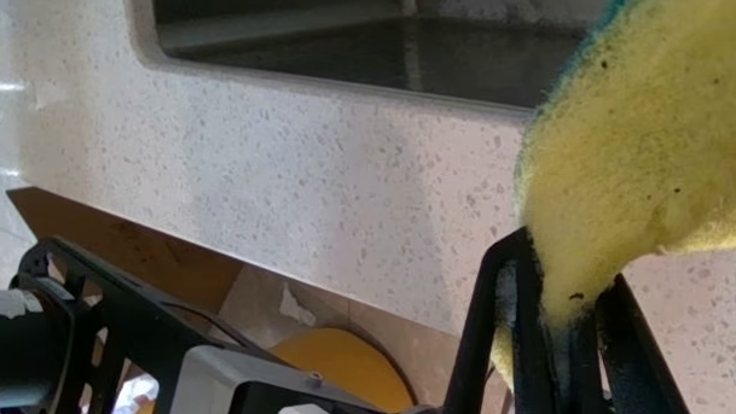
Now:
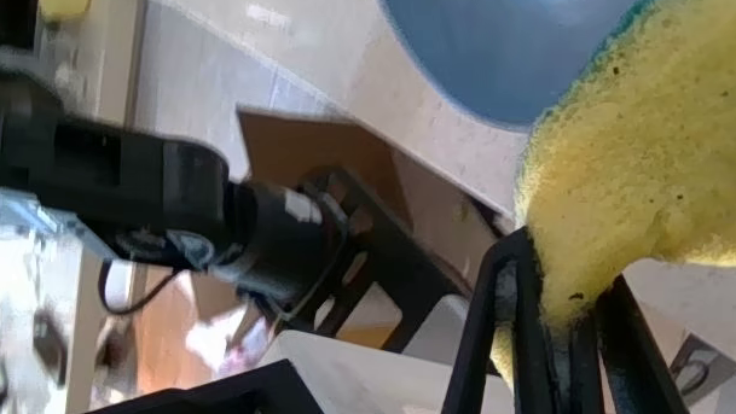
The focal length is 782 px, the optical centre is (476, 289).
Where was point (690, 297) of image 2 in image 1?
[395, 284]
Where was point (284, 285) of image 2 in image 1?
[26, 391]
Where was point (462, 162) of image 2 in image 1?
[144, 205]
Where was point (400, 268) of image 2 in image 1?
[142, 333]
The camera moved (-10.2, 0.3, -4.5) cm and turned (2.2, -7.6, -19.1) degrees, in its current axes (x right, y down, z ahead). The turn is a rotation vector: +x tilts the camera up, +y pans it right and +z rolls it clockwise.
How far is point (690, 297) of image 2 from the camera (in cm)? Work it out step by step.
Match in image 1: (395, 284)
Lens distortion: small
Without the rotation = (395, 284) rotated by (-2.2, 7.6, 19.1) degrees = (498, 304)
Parallax in x = 498 - 690 = -192 px
Pixels from centre = 498 - 476 = 22 px
Depth = (focal length · move right - pixels from centre · move ahead) / parallax = (782 · (-10.2) - 22 · (-4.5)) / (-192) = (-7976.4 - (-99)) / (-192) = -7877.4 / (-192) = 41.0 cm
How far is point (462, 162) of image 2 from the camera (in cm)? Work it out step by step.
Match in image 1: (144, 205)
Lens distortion: small
Without the rotation = (144, 205) rotated by (-2.2, 7.6, 19.1) degrees = (298, 155)
Parallax in x = 298 - 462 = -164 px
Pixels from centre = 298 - 476 = -178 px
Depth = (focal length · move right - pixels from centre · move ahead) / parallax = (782 · (-10.2) - (-178) · (-4.5)) / (-164) = (-7976.4 - 801) / (-164) = -8777.4 / (-164) = 53.5 cm
